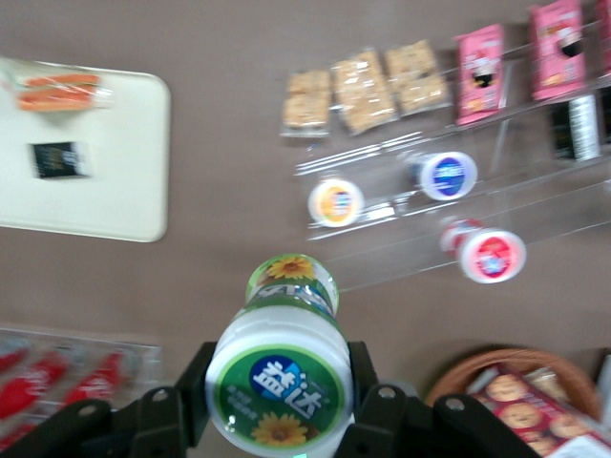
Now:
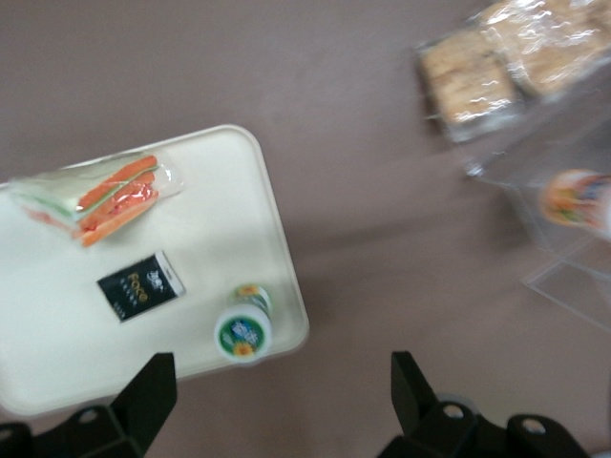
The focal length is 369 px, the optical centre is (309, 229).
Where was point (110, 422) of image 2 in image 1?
on the gripper
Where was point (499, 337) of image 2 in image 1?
hidden
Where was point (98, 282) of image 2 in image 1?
[33, 146]
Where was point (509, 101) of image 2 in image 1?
[322, 122]
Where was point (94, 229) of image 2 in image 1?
[32, 102]
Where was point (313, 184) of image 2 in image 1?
[197, 136]
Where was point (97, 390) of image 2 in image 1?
[5, 223]
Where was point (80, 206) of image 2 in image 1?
[25, 83]
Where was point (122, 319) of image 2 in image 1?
[40, 176]
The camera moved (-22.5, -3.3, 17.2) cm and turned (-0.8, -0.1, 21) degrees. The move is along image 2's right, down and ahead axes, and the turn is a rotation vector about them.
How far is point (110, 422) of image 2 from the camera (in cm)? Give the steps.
Same point in image 1: it moves with the camera, so can't triangulate
Depth ≈ 9.4 cm
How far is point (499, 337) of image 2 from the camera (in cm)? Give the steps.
Same point in image 1: hidden, so can't triangulate
Depth ≈ 45.9 cm
